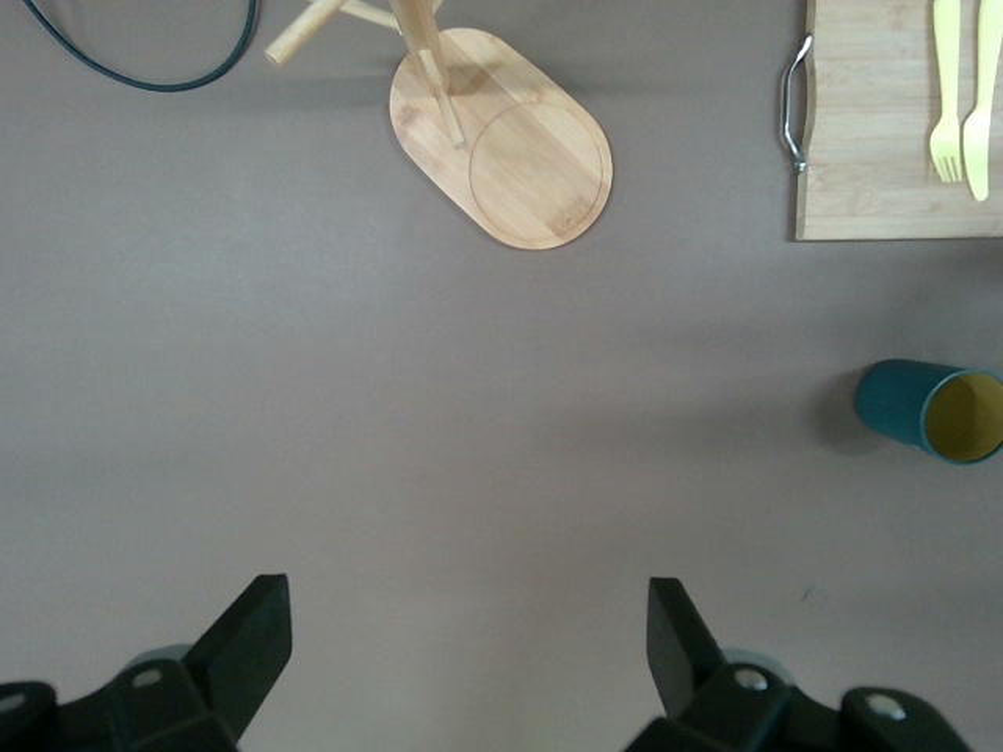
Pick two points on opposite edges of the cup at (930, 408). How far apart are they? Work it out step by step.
True size ≈ 7.6 cm
Edges: (925, 450), (936, 364)
Apparent size = sqrt((936 - 925)^2 + (450 - 364)^2) = 87 px
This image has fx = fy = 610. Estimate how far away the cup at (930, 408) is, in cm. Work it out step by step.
Depth = focal length * true size / apparent size = 610 * 7.6 / 87 = 53.3 cm
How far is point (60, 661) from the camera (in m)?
0.623
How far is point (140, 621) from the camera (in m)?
0.618
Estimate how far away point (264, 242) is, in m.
0.561
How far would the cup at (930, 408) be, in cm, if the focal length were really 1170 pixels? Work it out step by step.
Depth = focal length * true size / apparent size = 1170 * 7.6 / 87 = 102.2 cm
